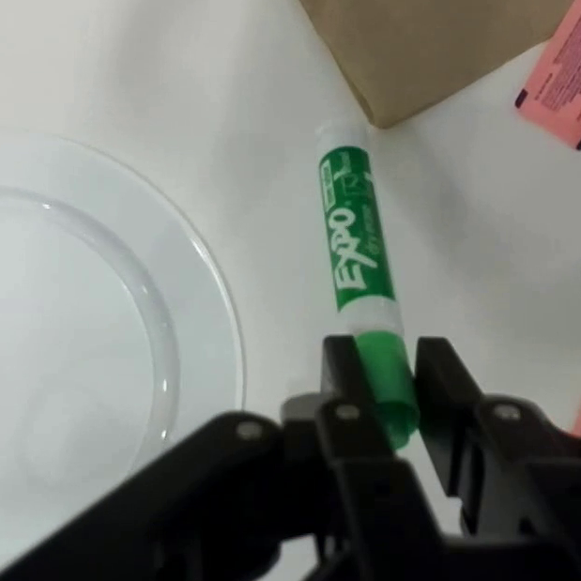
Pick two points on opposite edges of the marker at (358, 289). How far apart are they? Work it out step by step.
True span ≈ 1.6 cm
Edge pixels: (334, 294), (392, 283)
Span in pixels = √((392 - 334)² + (294 - 283)²) = 59 px
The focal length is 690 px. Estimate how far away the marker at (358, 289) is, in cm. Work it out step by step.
Depth = focal length × true span / span in pixels = 690 × 1.6 / 59 = 18.7 cm
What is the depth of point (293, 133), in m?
0.264
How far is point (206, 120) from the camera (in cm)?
26.1
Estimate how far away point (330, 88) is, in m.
0.266
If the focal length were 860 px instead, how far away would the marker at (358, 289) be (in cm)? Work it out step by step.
Depth = focal length × true span / span in pixels = 860 × 1.6 / 59 = 23.3 cm
